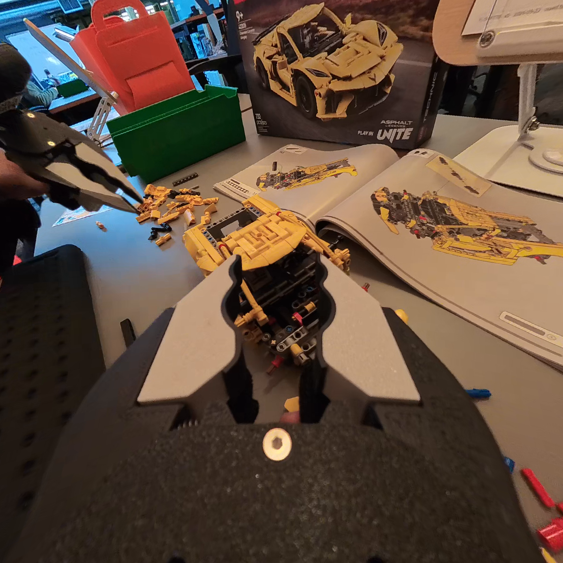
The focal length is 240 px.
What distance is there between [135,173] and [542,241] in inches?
25.86

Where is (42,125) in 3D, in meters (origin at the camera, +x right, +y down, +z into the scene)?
(-0.307, -0.201, 0.304)

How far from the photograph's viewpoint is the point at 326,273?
11.4cm

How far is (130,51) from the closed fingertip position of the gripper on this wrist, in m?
1.099

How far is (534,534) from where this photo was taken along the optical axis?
0.118 meters

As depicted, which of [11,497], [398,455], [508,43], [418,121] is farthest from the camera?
[418,121]

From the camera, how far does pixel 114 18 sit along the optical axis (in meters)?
0.740

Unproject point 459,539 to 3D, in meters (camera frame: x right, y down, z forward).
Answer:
(0.029, 0.042, 0.038)

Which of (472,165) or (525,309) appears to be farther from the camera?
(472,165)

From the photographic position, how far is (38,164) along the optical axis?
0.948 ft

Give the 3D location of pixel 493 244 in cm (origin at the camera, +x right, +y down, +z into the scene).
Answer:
(20.9, -3.6, 23.2)

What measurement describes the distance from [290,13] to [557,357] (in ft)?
1.839

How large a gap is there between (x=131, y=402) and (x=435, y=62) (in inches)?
18.37

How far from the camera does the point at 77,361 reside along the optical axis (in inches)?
8.75

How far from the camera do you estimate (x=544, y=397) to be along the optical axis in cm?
15.1

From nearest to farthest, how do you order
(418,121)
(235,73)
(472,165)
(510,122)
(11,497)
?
(11,497)
(472,165)
(418,121)
(510,122)
(235,73)

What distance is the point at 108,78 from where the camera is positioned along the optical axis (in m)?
0.798

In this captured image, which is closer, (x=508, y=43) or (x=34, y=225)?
(x=508, y=43)

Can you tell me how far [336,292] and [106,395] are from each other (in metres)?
0.084

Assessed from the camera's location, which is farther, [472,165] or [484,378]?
[472,165]

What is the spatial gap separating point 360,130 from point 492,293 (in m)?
0.355

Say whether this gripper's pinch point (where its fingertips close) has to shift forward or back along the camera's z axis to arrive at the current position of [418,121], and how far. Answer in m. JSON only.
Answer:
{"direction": "forward", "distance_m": 0.202}

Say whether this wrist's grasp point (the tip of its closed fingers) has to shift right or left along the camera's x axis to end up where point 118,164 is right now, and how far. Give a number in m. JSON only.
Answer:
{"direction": "left", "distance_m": 0.429}

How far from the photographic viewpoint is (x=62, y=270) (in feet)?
1.086

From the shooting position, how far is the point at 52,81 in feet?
8.681

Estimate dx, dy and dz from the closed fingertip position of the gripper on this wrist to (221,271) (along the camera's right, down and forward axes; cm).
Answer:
(-2.8, 1.1, -3.8)

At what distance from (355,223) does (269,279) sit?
0.369 ft
